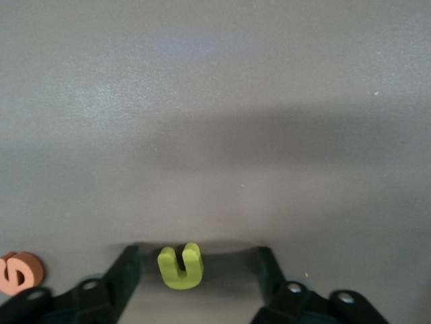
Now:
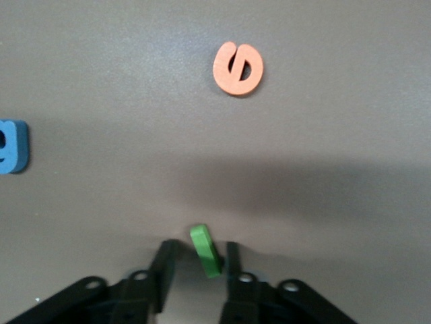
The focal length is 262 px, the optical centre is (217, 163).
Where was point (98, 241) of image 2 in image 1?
out of view
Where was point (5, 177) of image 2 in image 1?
out of view
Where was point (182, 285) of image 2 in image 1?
out of view
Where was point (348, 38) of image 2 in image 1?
[99, 227]
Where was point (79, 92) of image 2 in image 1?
out of view
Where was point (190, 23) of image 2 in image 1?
out of view
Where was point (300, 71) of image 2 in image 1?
[72, 259]
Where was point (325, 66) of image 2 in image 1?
[90, 252]
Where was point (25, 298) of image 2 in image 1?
out of view
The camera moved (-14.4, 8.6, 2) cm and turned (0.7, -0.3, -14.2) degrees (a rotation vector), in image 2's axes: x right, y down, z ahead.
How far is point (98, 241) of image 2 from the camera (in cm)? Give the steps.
Match in image 1: out of view, so can't triangulate
Estimated depth ≈ 16.6 cm
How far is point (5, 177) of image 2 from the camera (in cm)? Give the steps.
Match in image 1: out of view, so can't triangulate
Estimated depth ≈ 16.6 cm
